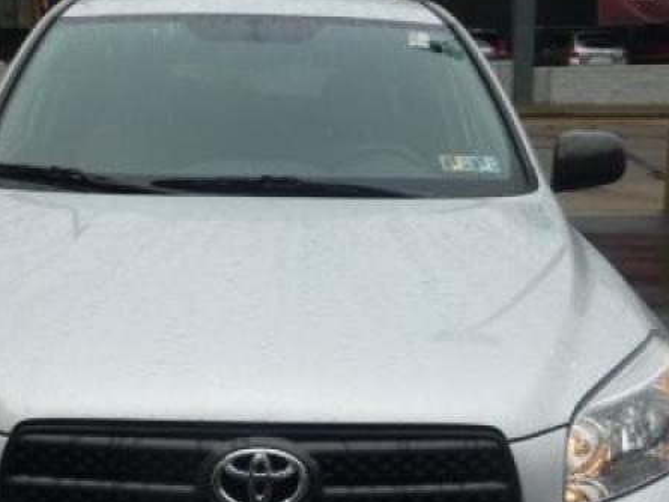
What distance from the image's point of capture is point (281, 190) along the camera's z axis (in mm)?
3584

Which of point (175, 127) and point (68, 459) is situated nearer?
point (68, 459)

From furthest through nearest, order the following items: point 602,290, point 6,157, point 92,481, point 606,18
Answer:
point 606,18
point 6,157
point 602,290
point 92,481

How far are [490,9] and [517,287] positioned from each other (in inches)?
1444

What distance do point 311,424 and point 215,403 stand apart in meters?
0.19

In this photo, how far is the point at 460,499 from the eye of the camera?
2428 mm

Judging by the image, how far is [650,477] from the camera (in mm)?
2611

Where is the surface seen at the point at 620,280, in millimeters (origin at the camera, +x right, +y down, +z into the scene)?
(754, 80, 3380)

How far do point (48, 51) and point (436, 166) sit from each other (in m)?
1.37

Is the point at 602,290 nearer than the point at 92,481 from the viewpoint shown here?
No

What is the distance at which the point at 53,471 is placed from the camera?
2381 millimetres

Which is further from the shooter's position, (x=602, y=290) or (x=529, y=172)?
(x=529, y=172)

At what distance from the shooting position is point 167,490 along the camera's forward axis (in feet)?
7.75

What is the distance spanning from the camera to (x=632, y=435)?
2629 millimetres

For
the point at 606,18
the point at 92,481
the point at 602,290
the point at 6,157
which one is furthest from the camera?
the point at 606,18

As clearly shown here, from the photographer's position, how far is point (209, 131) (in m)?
3.87

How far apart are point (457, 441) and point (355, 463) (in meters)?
0.20

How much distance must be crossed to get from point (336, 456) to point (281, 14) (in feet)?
7.68

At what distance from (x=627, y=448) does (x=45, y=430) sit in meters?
1.18

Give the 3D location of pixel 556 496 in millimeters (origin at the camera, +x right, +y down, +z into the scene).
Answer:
(432, 479, 2453)

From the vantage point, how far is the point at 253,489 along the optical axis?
235 centimetres

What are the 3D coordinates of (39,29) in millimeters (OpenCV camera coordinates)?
(-1023, -768, 4358)

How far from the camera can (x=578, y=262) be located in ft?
10.8
